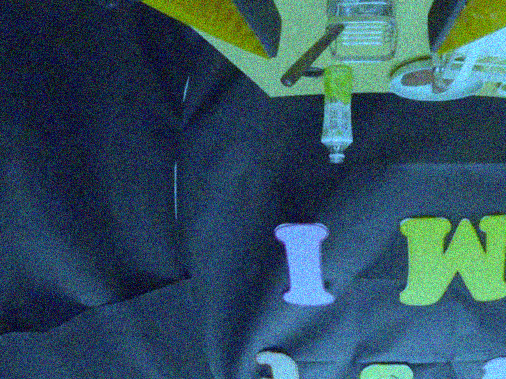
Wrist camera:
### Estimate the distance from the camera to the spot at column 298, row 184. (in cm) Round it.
It's about 88 cm away.

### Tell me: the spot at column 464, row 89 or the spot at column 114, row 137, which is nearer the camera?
The spot at column 464, row 89 is closer to the camera.

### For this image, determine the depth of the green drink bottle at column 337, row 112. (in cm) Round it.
It's 54 cm away.

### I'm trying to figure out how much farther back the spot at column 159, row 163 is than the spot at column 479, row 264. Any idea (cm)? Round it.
My estimate is 23 cm.

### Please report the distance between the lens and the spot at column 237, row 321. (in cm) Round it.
The camera is 97 cm from the spot at column 237, row 321.

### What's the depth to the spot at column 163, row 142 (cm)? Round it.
The depth is 92 cm.

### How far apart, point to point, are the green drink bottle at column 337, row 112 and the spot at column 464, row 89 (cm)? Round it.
Around 32 cm, point to point.

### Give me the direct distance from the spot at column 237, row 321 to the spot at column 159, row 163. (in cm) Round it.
Straight line: 64 cm.

